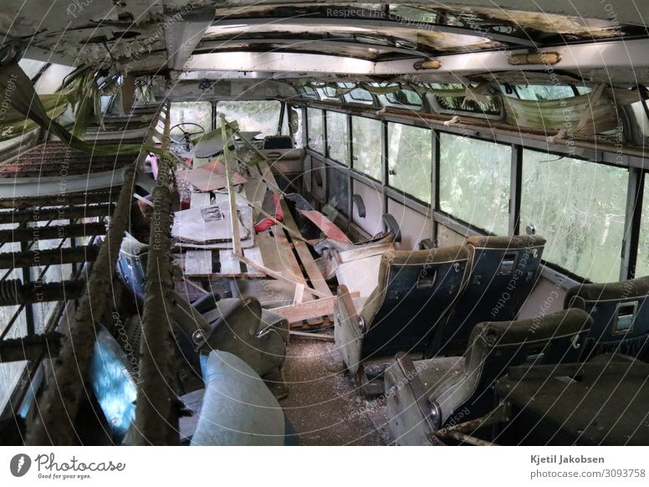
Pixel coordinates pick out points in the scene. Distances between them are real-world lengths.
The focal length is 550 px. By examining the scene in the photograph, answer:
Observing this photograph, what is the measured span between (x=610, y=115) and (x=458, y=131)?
6.84ft

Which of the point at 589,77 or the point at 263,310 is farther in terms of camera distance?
the point at 263,310

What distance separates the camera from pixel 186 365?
8.27 ft

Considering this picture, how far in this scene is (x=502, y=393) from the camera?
1957 mm

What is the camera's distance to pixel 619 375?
209 centimetres

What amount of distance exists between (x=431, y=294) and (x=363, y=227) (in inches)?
186

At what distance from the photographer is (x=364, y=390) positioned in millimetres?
3459

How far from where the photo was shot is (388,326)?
10.6 feet

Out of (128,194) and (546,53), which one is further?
(546,53)

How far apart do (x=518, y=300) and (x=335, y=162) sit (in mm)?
5805

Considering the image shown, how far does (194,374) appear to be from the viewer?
256cm

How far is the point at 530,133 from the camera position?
12.0 ft

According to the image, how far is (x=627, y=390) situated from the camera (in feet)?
6.56

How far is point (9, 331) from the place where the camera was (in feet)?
2.85

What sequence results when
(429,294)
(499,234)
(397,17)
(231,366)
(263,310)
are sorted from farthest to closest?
(499,234)
(263,310)
(429,294)
(397,17)
(231,366)

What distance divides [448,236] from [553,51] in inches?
109

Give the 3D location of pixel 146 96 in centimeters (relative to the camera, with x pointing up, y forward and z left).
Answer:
(156, 589, 189)

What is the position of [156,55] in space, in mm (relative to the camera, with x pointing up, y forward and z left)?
(801, 2368, 715)

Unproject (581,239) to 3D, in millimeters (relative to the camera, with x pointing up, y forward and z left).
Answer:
(24, 3504, -1632)

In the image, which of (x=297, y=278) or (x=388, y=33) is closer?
(x=388, y=33)

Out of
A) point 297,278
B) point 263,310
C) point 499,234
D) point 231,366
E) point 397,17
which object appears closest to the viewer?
point 231,366

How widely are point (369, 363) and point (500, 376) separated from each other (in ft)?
4.77

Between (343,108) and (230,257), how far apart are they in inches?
140
